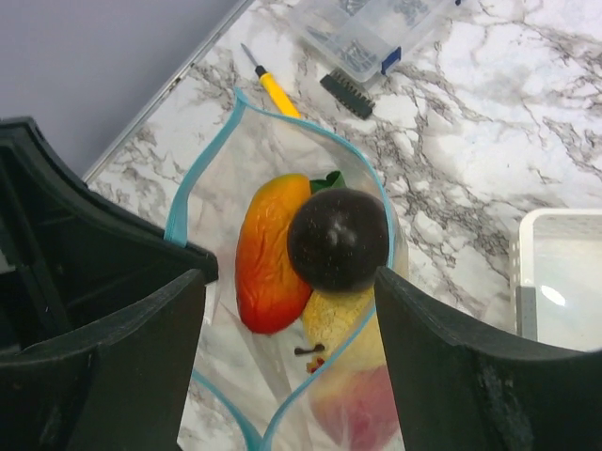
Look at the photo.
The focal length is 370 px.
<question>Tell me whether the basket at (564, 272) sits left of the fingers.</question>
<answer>No</answer>
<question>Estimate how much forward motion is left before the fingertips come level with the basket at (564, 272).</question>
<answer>Looks like 114 millimetres.</answer>
